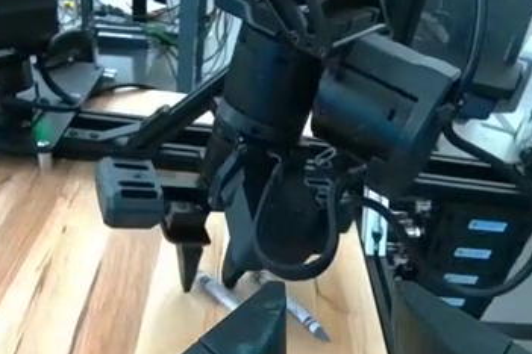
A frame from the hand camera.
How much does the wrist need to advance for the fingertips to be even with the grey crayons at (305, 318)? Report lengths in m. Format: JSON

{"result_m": 0.24}

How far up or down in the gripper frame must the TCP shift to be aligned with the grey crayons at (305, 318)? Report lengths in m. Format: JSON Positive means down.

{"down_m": 0.15}

